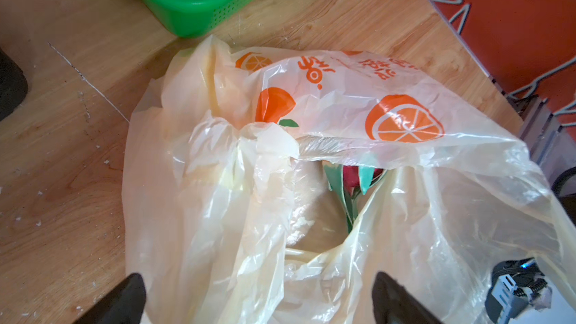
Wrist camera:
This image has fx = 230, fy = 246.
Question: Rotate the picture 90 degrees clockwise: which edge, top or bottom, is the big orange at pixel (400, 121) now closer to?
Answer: bottom

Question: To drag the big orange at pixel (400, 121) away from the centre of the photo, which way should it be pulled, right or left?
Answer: right

